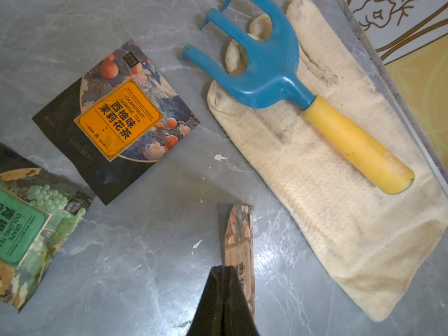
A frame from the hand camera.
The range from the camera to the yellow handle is 15 centimeters.
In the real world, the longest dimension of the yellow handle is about 10 centimeters.
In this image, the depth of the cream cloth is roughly 17 centimeters.
